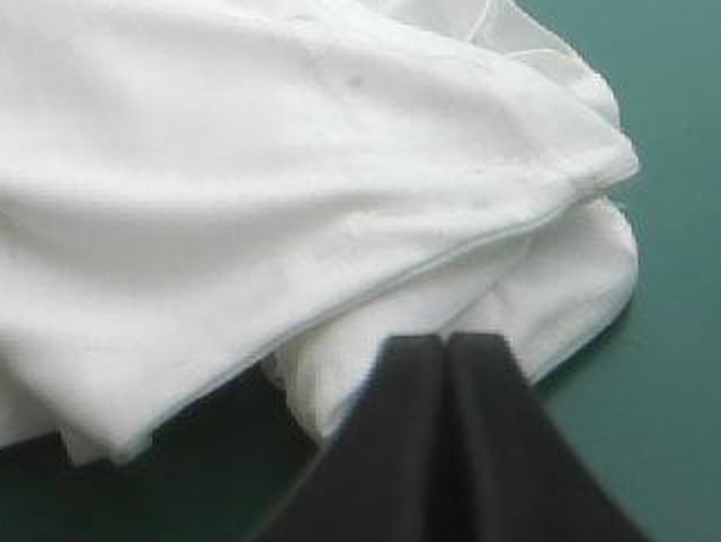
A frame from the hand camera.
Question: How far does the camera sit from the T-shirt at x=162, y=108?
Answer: 29.5cm

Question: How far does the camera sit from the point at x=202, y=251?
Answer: 26.5cm

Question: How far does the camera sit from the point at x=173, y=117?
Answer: 29.2cm

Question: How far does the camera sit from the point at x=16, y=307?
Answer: 26.3cm

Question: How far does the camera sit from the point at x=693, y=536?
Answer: 25.8cm

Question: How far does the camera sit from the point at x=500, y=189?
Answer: 27.9cm

